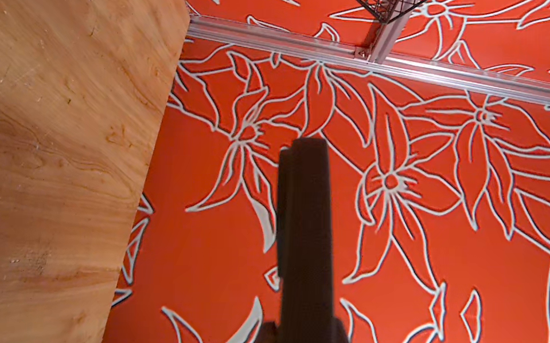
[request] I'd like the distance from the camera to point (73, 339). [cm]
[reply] 55
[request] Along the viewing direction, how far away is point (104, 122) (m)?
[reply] 0.50
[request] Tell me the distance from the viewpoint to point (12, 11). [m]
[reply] 0.31
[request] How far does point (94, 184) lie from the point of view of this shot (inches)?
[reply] 20
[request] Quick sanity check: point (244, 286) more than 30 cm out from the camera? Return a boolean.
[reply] True
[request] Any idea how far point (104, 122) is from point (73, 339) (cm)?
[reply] 27
